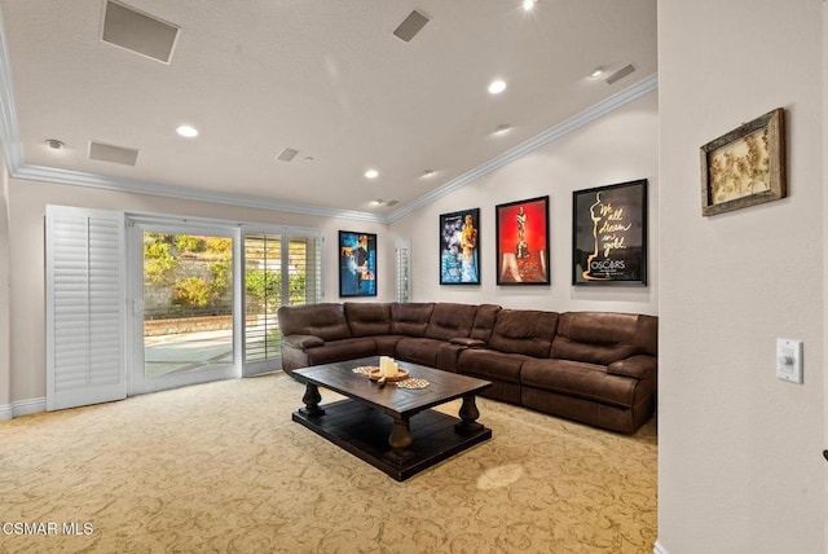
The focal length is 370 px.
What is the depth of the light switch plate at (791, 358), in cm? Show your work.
Opposite edges: (788, 338), (788, 382)
True size ≈ 12.7 cm
Apparent size = 382 − 338 = 44 px
Depth = focal length × true size ÷ apparent size = 370 × 12.7 ÷ 44 = 106.8 cm
